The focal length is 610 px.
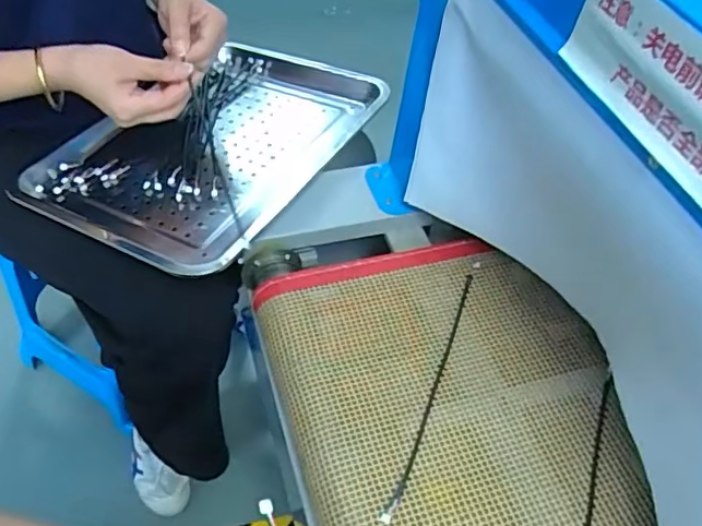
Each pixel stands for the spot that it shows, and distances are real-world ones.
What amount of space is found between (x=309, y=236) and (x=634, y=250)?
0.31 meters

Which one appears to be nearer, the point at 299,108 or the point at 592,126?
the point at 592,126

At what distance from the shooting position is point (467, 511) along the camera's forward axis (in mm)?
483

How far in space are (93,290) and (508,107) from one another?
48.0 cm

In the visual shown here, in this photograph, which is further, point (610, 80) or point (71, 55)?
point (71, 55)

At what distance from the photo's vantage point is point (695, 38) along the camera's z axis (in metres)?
0.30

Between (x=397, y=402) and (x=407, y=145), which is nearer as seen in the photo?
(x=397, y=402)

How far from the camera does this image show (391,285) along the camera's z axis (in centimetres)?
60.7

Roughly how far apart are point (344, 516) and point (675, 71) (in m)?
0.37

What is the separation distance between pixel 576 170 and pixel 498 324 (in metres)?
0.19

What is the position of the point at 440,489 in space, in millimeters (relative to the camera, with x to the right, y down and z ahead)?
(71, 180, 491)

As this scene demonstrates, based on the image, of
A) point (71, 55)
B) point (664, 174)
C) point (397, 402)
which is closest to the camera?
point (664, 174)

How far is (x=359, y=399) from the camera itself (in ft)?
1.76

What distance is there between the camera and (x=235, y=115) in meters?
0.77

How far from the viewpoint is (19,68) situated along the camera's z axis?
593 mm

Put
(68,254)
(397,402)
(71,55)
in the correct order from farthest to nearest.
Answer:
(68,254)
(71,55)
(397,402)

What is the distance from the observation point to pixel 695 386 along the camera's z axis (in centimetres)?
41.1

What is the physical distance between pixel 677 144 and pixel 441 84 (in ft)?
0.88

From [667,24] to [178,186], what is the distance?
491 mm

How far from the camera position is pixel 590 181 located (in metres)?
0.46

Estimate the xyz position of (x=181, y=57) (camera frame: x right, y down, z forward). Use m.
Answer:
(-0.179, -0.217, 0.634)

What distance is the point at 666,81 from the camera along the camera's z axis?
0.32 m

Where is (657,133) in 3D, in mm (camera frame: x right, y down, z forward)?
(162, -69, 333)
